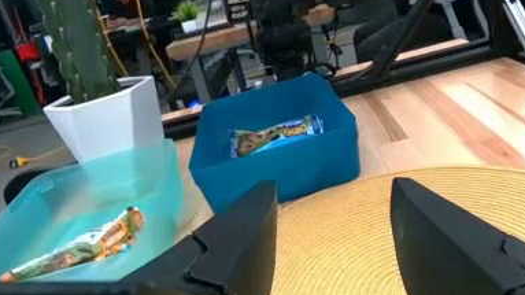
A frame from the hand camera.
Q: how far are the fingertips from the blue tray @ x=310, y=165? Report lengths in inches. I estimate 14.1 inches.
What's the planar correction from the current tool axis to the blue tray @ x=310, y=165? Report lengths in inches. Move the gripper 0.1 inches right and 5.7 inches down.
